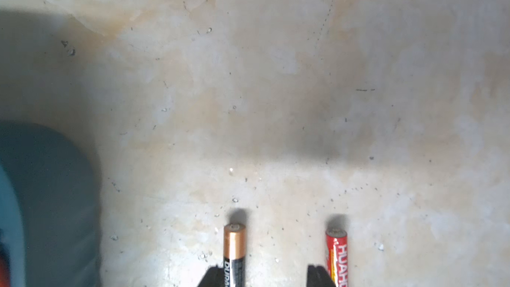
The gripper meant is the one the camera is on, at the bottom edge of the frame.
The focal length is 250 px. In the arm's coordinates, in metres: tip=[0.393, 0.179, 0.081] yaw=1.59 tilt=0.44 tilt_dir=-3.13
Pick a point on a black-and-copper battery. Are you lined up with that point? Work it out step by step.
Black-and-copper battery: pixel (234, 260)
Going straight down, the gripper lands at: (260, 221)
Gap right in the picture ~ -0.016 m
Gap up in the picture ~ -0.018 m
Picture right, in the arm's axes = (cos(yaw), sin(yaw)) = (cos(1.59), sin(1.59)) = (-0.019, 1.000)
Picture up, in the arm's axes = (-sin(yaw), cos(yaw)) = (-1.000, -0.019)
Move = gap right * picture right + gap up * picture up = -0.016 * (-0.019, 1.000) + (-0.018) * (-1.000, -0.019) = (0.018, -0.016) m
Target = tip + move = (0.393, 0.179) + (0.018, -0.016) = (0.411, 0.163) m
Distance to move = sqrt(0.018**2 + (-0.016)**2) = 0.024 m
Lined up (within 0.02 m)? 0.024 >= 0.02, so no
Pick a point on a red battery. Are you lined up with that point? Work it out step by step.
Red battery: pixel (337, 253)
Going straight down, the gripper lands at: (260, 221)
Gap right in the picture ~ 0.047 m
Gap up in the picture ~ -0.014 m
Picture right, in the arm's axes = (cos(yaw), sin(yaw)) = (cos(1.59), sin(1.59)) = (-0.019, 1.000)
Picture up, in the arm's axes = (-sin(yaw), cos(yaw)) = (-1.000, -0.019)
Move = gap right * picture right + gap up * picture up = 0.047 * (-0.019, 1.000) + (-0.014) * (-1.000, -0.019) = (0.013, 0.047) m
Target = tip + move = (0.393, 0.179) + (0.013, 0.047) = (0.406, 0.226) m
Distance to move = sqrt(0.013**2 + 0.047**2) = 0.049 m
Lined up (within 0.02 m)? 0.049 >= 0.02, so no
